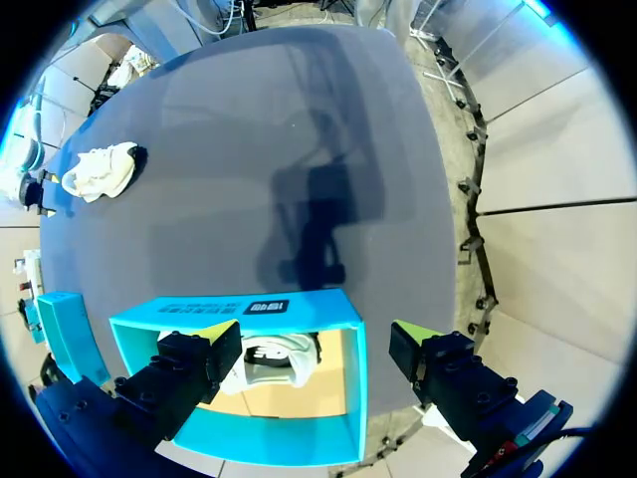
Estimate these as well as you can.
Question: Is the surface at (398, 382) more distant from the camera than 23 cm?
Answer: yes

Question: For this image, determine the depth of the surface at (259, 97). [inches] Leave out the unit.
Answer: 12.8

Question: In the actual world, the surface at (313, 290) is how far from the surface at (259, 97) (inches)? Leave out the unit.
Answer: 14.8

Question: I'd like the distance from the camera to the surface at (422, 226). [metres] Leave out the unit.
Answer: 0.343

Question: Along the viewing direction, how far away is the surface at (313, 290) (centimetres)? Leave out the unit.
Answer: 33.8

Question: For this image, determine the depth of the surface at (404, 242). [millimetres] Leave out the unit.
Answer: 342

